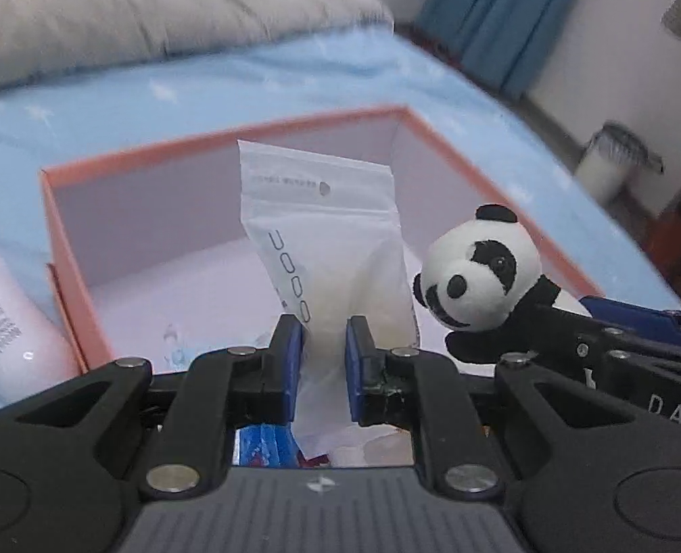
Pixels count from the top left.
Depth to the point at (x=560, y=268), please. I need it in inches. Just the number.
13.7
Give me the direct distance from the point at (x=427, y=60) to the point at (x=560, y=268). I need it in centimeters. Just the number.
56.3
